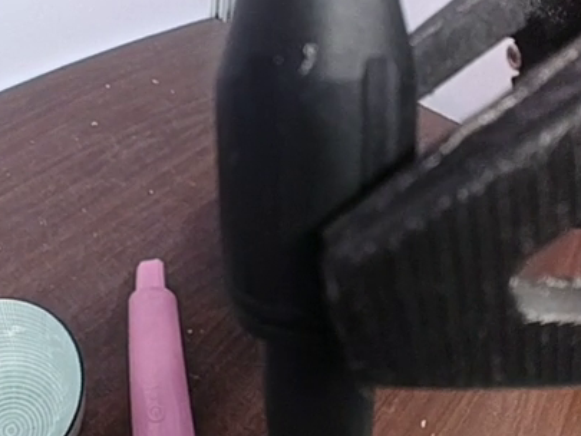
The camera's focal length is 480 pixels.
depth to pixel (181, 382) (centimetres) = 25.6
farther-by pixel (35, 65) vs pixel (52, 125) (centimetres) = 9.9
pixel (314, 188) depth (from camera) (centimetres) = 4.8
depth of pixel (446, 58) (centimetres) = 7.9
pixel (114, 169) → pixel (181, 382) length (centimetres) = 24.0
farther object (pixel (71, 389) | pixel (114, 169)) = pixel (114, 169)
